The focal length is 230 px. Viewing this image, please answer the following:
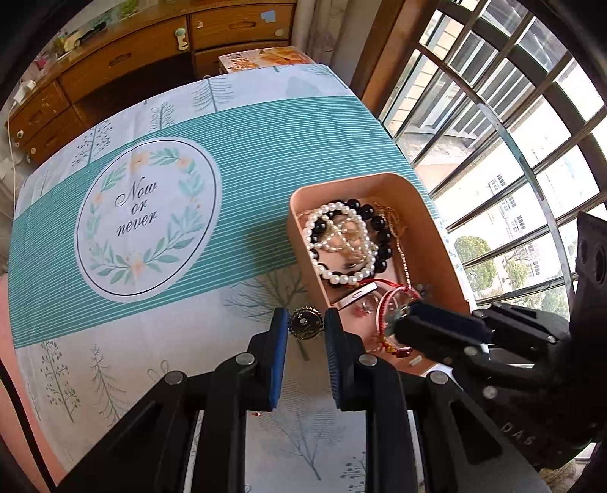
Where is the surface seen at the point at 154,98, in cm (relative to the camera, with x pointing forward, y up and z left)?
(25.5, 25.8, 24.0)

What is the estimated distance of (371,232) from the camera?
0.751 feet

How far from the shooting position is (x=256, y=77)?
0.946 feet

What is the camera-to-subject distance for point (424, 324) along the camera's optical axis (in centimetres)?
11.3

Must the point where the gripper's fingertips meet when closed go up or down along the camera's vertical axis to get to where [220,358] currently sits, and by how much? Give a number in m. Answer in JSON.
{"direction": "down", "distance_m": 0.053}

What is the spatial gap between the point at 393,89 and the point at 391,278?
0.702 metres

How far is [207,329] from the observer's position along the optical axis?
0.185 meters

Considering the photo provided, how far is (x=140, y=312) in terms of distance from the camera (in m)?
0.178

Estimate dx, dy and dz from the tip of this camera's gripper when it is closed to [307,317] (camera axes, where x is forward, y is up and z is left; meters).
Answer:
(0.002, 0.000, -0.003)

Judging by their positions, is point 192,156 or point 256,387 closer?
point 256,387

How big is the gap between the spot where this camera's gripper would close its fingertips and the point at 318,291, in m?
0.046

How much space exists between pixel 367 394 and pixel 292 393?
0.453 feet

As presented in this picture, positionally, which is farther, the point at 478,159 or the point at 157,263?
the point at 478,159

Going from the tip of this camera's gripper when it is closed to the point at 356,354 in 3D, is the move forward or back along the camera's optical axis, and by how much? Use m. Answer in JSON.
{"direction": "back", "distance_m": 0.048}

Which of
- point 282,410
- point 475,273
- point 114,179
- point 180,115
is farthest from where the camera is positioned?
point 475,273

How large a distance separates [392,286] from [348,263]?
0.047m

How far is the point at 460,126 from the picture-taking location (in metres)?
1.045

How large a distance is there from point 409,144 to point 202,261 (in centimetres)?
136.6

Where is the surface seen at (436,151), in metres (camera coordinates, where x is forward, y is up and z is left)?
(1.229, 0.694, -0.876)

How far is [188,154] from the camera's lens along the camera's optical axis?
23.1 cm

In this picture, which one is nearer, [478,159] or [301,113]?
[301,113]

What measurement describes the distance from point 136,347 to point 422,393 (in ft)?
0.747

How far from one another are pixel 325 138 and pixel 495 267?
1509mm

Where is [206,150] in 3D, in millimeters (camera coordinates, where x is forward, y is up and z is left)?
(236, 125, 111)

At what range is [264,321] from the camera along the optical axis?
0.195 metres

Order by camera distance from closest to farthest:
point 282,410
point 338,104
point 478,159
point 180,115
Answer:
point 282,410 < point 180,115 < point 338,104 < point 478,159

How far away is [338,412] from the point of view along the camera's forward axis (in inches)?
7.06
